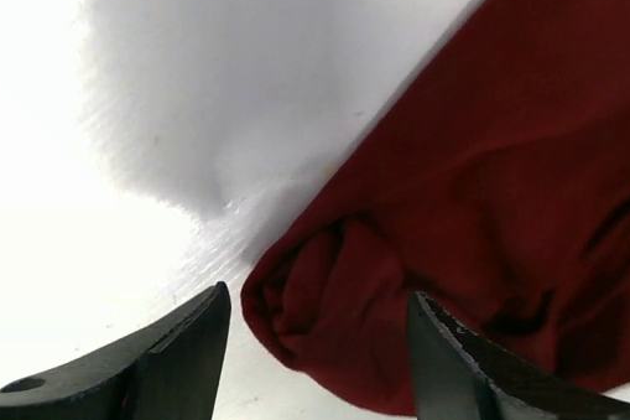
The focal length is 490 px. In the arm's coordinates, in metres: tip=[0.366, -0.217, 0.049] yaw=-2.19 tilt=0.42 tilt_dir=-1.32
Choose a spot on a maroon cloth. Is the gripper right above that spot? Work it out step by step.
Maroon cloth: pixel (542, 186)
Spot straight below the gripper: (296, 245)
Error right in the image ~ 0.097 m
Error up in the image ~ 0.014 m
Image right, in the arm's axes = (cos(yaw), sin(yaw)) = (cos(-2.19), sin(-2.19)) = (-0.580, -0.814)
Image up, in the arm's axes = (-sin(yaw), cos(yaw)) = (0.814, -0.580)
Move = error right * image right + error up * image up = 0.097 * (-0.580, -0.814) + 0.014 * (0.814, -0.580) = (-0.045, -0.087) m
Target = tip + move = (0.366, -0.217) + (-0.045, -0.087) = (0.321, -0.304) m
Length of the move = sqrt((-0.045)**2 + (-0.087)**2) = 0.098 m
Lined up (within 0.02 m)? 0.098 >= 0.02, so no
